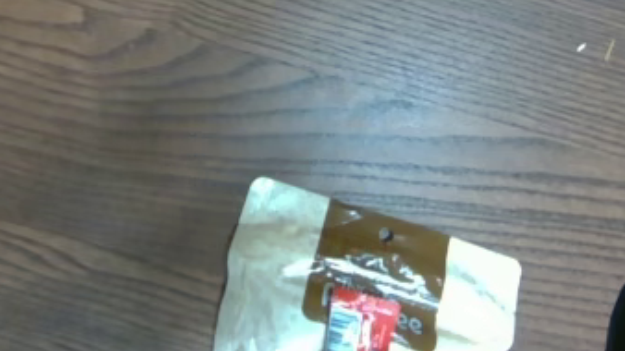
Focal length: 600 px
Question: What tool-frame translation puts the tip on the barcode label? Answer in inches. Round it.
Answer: 1 in to the right, 6 in down and 6 in forward

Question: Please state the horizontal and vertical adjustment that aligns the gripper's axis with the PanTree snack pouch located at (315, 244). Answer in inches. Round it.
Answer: 1 in to the right and 5 in down

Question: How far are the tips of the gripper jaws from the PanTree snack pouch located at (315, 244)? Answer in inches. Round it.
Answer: ~9 in

